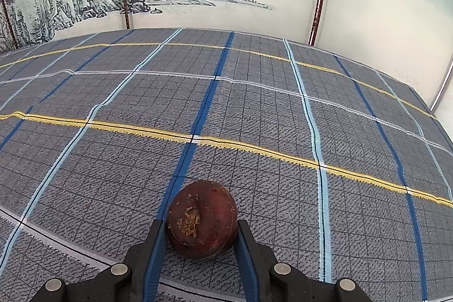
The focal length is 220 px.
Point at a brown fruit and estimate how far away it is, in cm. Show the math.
Pixel: (201, 220)
Endpoints: (202, 180), (202, 258)
Size in the image = 258 − 180 = 78 px
Actual size ≈ 3.9 cm
Depth = focal length × actual size / size in the image = 220 × 3.9 / 78 = 11.0 cm
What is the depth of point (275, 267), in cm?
7.6
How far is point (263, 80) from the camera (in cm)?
24.4
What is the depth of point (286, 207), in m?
0.138
